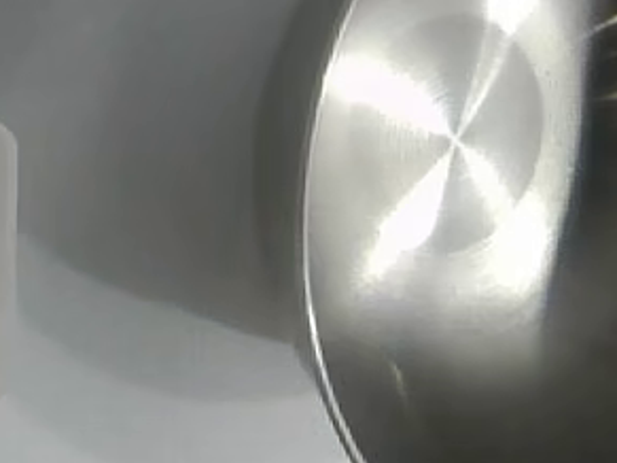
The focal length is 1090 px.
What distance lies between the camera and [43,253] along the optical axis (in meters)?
0.308

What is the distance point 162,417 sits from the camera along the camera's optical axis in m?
0.335

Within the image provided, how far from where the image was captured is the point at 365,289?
0.339 m

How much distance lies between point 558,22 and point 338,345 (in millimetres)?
122

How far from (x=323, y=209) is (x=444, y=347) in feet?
0.188

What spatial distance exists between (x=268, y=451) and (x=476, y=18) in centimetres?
15.1

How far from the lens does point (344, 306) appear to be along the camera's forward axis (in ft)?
1.096

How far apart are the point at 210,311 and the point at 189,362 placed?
0.016m

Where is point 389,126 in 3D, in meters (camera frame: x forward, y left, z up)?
(0.334, -0.025, 0.032)

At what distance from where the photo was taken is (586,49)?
34.3 centimetres

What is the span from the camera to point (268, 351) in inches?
13.73

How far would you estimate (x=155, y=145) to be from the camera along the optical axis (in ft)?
1.042

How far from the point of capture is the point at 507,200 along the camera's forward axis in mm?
353

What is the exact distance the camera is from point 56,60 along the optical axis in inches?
11.81

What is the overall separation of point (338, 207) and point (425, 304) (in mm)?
43

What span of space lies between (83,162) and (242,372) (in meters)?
0.084

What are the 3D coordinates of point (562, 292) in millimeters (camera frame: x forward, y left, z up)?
(351, -82, -19)

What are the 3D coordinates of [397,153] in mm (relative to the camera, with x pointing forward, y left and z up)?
(337, -28, 24)
